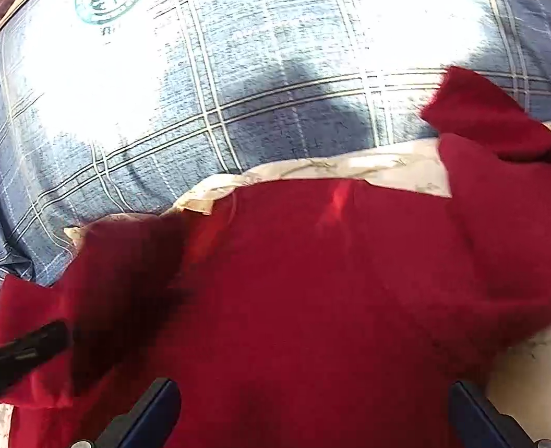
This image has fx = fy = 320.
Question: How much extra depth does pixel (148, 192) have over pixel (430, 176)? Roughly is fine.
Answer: Approximately 13 centimeters.

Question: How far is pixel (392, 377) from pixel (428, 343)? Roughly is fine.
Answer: Somewhere around 2 centimeters.

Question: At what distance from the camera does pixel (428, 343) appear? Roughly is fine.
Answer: 11 centimeters or so.

